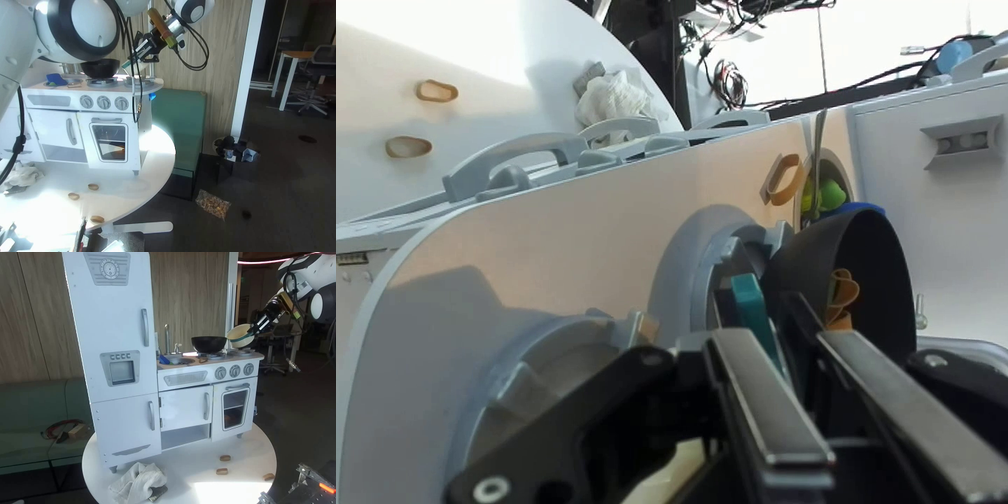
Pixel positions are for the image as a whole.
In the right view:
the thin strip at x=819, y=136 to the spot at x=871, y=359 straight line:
0.39 m
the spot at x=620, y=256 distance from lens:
0.27 m
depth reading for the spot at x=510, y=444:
0.08 m
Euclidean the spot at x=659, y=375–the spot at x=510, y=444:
0.03 m
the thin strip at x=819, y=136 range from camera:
0.48 m
